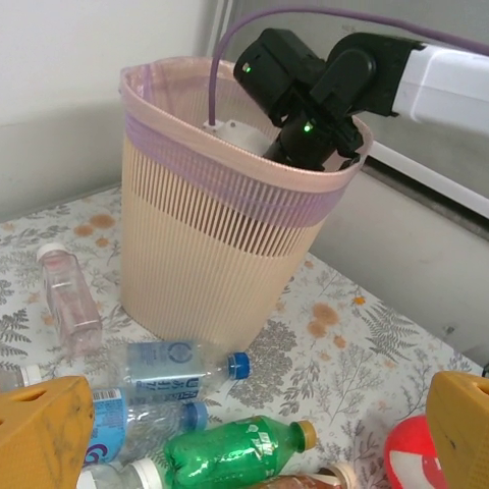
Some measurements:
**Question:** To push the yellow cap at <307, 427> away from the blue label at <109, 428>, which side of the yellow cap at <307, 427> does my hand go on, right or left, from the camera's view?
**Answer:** Left

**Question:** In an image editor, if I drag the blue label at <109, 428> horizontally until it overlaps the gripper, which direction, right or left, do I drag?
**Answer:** Right

